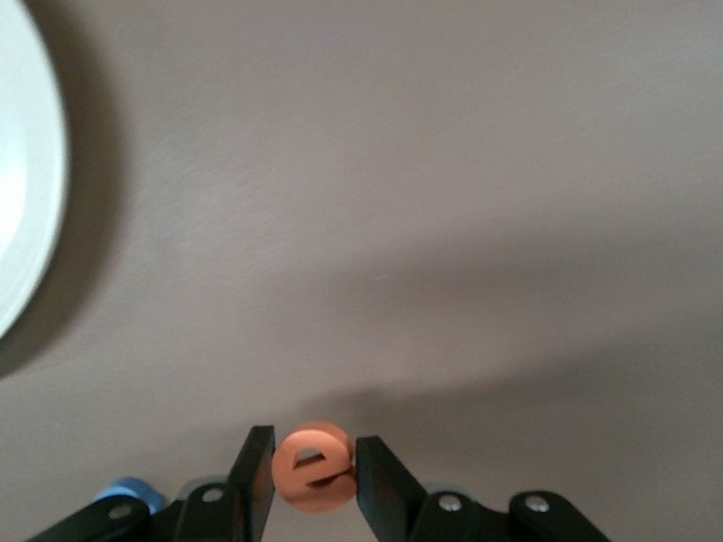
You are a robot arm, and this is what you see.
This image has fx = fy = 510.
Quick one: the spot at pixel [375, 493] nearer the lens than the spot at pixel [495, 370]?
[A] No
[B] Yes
[B]
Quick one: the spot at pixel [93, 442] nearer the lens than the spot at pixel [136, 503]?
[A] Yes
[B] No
[B]
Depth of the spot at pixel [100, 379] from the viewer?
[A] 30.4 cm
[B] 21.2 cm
[B]
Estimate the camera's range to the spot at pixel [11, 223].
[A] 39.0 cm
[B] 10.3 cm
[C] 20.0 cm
[C]
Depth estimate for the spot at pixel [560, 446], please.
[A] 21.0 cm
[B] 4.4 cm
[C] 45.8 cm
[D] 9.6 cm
[A]
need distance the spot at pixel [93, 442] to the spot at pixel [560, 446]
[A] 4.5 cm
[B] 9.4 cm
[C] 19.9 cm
[C]
